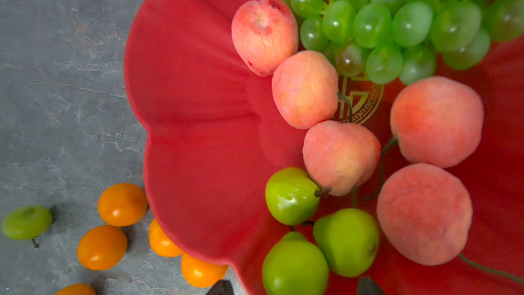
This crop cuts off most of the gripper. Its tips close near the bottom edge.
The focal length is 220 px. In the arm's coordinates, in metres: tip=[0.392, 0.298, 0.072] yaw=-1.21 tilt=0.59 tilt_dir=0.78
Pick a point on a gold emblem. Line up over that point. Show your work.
Gold emblem: at (364, 103)
Where the gripper would land: (295, 290)
Offset right in the image ~ 0.031 m
Offset up in the image ~ 0.091 m
Image right, in the arm's axes = (cos(yaw), sin(yaw)) = (cos(-1.21), sin(-1.21)) = (0.353, -0.936)
Image up, in the arm's axes = (-sin(yaw), cos(yaw)) = (0.936, 0.353)
Move = offset right * image right + offset up * image up = 0.031 * (0.353, -0.936) + 0.091 * (0.936, 0.353) = (0.096, 0.003) m
Target = tip + move = (0.392, 0.298) + (0.096, 0.003) = (0.488, 0.301) m
Distance to move = sqrt(0.096**2 + 0.003**2) = 0.096 m
Lined up before moving (within 0.02 m)? 0.096 >= 0.02, so no
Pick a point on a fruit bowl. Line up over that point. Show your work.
Fruit bowl: at (190, 103)
Where the gripper would land: (295, 290)
Offset right in the image ~ -0.080 m
Offset up in the image ~ 0.091 m
Image right, in the arm's axes = (cos(yaw), sin(yaw)) = (cos(-1.21), sin(-1.21)) = (0.353, -0.936)
Image up, in the arm's axes = (-sin(yaw), cos(yaw)) = (0.936, 0.353)
Move = offset right * image right + offset up * image up = -0.080 * (0.353, -0.936) + 0.091 * (0.936, 0.353) = (0.057, 0.107) m
Target = tip + move = (0.392, 0.298) + (0.057, 0.107) = (0.449, 0.405) m
Distance to move = sqrt(0.057**2 + 0.107**2) = 0.121 m
Lined up before moving (within 0.02 m)? 0.121 >= 0.02, so no
